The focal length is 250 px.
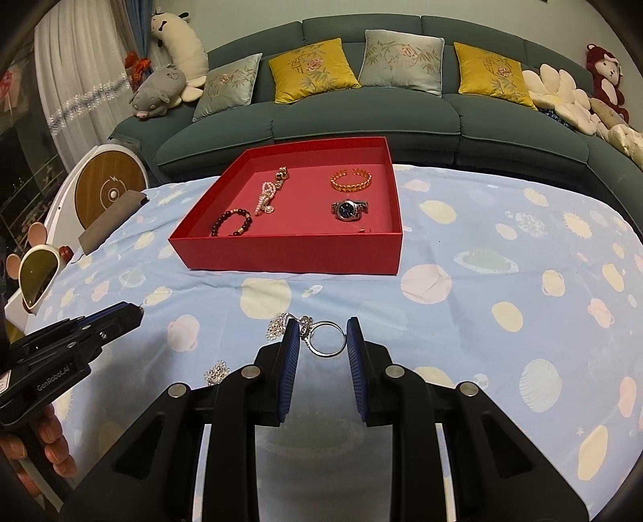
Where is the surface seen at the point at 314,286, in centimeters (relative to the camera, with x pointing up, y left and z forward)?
(-2.3, 0.7, 22.2)

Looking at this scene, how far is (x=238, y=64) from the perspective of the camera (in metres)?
1.028

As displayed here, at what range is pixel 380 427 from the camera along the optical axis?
13.3 cm

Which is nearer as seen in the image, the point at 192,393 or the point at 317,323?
the point at 192,393

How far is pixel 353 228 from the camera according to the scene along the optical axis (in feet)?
0.896

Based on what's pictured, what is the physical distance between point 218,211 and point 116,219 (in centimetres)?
33.2

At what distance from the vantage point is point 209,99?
1087mm

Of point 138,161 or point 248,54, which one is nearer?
point 138,161

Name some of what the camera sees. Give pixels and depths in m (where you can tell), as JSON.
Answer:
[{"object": "red square cardboard tray", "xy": [289, 253], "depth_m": 0.218}, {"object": "silver stone-set ring", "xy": [326, 337]}]

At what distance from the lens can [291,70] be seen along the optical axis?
3.165 ft

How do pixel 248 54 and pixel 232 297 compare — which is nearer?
pixel 232 297

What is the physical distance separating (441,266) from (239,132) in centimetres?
95.4

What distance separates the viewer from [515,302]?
0.567ft

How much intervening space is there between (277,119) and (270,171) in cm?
58.8

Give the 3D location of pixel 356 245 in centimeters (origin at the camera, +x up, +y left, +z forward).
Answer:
(1.2, -2.8, 19.8)

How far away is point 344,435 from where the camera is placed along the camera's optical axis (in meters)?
0.133

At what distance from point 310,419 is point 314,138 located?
0.872 metres

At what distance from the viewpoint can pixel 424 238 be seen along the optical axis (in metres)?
0.246
